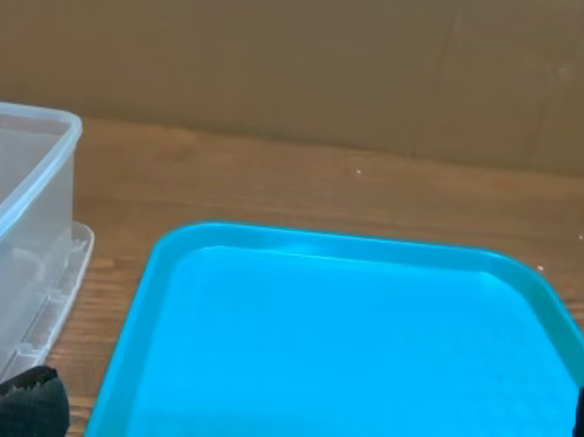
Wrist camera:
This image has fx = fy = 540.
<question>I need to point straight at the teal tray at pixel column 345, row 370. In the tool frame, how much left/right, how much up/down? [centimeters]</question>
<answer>Go 1.4cm right and 16.0cm down.</answer>
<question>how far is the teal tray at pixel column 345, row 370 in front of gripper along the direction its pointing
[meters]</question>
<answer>That'd be 0.178m.</answer>
